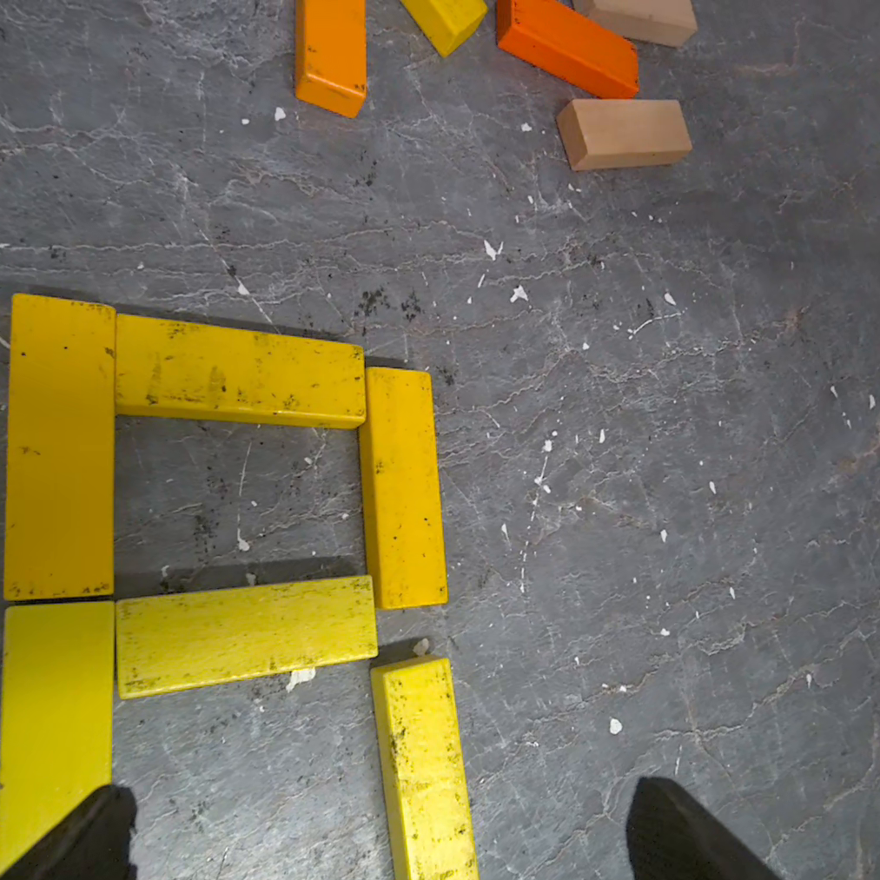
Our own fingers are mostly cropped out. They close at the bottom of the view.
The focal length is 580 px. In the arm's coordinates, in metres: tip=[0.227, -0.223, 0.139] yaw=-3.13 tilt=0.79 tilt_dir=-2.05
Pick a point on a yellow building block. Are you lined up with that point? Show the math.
Yellow building block: at (256, 631)
Going straight down, the gripper lands at: (230, 721)
Gap right in the picture ≈ 0.005 m
Gap up in the picture ≈ 0.029 m
Picture right, in the arm's axes = (cos(yaw), sin(yaw)) = (cos(-3.13), sin(-3.13)) = (-1.000, -0.012)
Picture up, in the arm's axes = (-sin(yaw), cos(yaw)) = (0.012, -1.000)
Move = gap right × picture right + gap up × picture up = 0.005 × (-1.000, -0.012) + 0.029 × (0.012, -1.000) = (-0.005, -0.029) m
New position = tip + move = (0.227, -0.223) + (-0.005, -0.029) = (0.222, -0.252) m
Length of the move = √((-0.005)² + (-0.029)²) = 0.029 m
Lined up (within 0.02 m)? 0.029 ≥ 0.02, so no
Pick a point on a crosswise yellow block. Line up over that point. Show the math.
Crosswise yellow block: at (59, 638)
Going straight down, the gripper lands at: (230, 721)
Gap right in the picture ≈ -0.055 m
Gap up in the picture ≈ 0.027 m
Picture right, in the arm's axes = (cos(yaw), sin(yaw)) = (cos(-3.13), sin(-3.13)) = (-1.000, -0.012)
Picture up, in the arm's axes = (-sin(yaw), cos(yaw)) = (0.012, -1.000)
Move = gap right × picture right + gap up × picture up = -0.055 × (-1.000, -0.012) + 0.027 × (0.012, -1.000) = (0.055, -0.026) m
New position = tip + move = (0.227, -0.223) + (0.055, -0.026) = (0.282, -0.249) m
Length of the move = √(0.055² + (-0.026)²) = 0.061 m
Lined up before moving (within 0.02 m)? 0.061 ≥ 0.02, so no
